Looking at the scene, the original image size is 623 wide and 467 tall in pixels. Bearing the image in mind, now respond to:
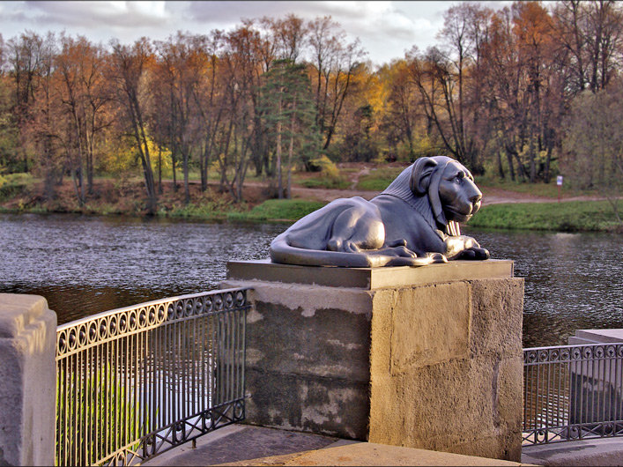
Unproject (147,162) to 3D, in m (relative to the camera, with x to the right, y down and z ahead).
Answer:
(-13.37, -5.79, 58.83)

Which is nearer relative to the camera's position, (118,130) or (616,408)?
(616,408)

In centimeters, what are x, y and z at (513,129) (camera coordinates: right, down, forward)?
(1560, -807, 5587)

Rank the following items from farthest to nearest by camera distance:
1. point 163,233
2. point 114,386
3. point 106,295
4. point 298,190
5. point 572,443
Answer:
point 298,190 > point 163,233 > point 106,295 > point 572,443 > point 114,386

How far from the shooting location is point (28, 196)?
59.3 m

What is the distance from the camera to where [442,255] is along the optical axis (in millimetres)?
6137

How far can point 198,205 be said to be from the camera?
56.1 metres

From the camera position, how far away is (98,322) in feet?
13.7

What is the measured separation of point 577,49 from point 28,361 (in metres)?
57.4

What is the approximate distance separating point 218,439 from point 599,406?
16.6 ft

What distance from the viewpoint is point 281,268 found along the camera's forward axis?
5437 mm

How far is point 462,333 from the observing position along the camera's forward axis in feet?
19.9

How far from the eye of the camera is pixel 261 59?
5664cm

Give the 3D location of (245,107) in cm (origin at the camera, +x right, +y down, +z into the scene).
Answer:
(-525, -1005, 5736)

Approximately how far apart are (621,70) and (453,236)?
5358 cm

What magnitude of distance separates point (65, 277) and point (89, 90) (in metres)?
42.8

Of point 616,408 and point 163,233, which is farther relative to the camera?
point 163,233

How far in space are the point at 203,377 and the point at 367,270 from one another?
1480 millimetres

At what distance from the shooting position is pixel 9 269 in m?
22.6

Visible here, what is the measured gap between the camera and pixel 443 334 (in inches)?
230

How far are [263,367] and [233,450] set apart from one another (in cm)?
77

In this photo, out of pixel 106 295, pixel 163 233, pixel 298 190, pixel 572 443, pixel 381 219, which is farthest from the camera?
pixel 298 190

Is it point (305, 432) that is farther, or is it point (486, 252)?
point (486, 252)
